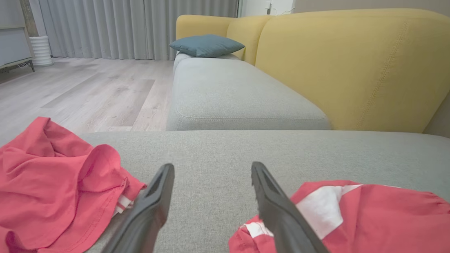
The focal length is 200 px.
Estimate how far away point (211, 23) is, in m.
2.472
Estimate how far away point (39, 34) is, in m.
2.763
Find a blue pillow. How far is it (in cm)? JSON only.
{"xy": [208, 45], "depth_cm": 155.7}
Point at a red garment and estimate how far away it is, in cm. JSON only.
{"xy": [32, 206], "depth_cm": 21.4}
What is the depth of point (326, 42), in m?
0.761
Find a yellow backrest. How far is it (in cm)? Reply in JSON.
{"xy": [370, 61], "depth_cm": 57.9}
